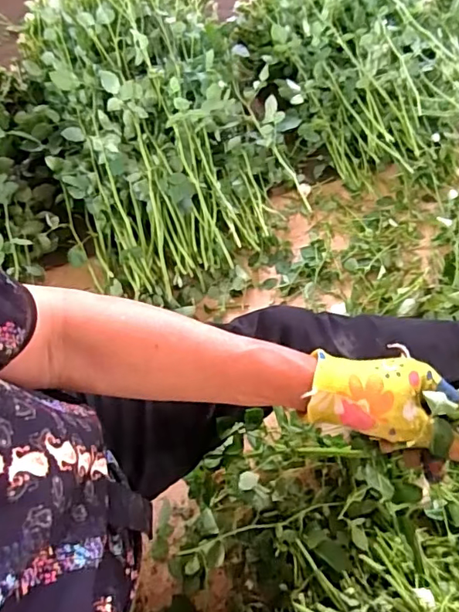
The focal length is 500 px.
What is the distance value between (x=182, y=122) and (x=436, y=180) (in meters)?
0.488

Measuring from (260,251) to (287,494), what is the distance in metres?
0.387

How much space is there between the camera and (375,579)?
2.075ft

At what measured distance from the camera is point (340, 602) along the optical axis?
595mm

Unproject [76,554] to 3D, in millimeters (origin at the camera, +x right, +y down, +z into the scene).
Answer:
(-83, 134, 284)

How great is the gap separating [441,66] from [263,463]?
822 mm

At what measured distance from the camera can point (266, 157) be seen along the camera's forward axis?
90.7 cm

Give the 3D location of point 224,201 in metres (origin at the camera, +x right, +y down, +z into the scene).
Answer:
(-0.007, -0.182, 0.834)

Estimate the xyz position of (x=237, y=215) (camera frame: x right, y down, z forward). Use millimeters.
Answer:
(15, -157, 837)

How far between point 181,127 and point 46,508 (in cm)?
71.3

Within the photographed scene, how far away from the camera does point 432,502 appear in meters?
0.660

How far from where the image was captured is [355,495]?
0.662 metres

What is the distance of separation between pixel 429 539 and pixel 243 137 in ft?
2.263

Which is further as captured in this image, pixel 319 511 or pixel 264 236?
pixel 264 236

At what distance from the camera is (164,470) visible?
1.859ft

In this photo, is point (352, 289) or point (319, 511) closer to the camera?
point (319, 511)

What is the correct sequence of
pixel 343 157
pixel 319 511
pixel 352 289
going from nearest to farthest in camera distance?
1. pixel 319 511
2. pixel 352 289
3. pixel 343 157

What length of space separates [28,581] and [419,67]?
1036 mm

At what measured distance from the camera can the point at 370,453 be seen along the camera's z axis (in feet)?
1.487

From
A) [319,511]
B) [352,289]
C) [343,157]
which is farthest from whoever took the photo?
[343,157]

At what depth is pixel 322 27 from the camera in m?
0.920

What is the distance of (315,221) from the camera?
0.910m
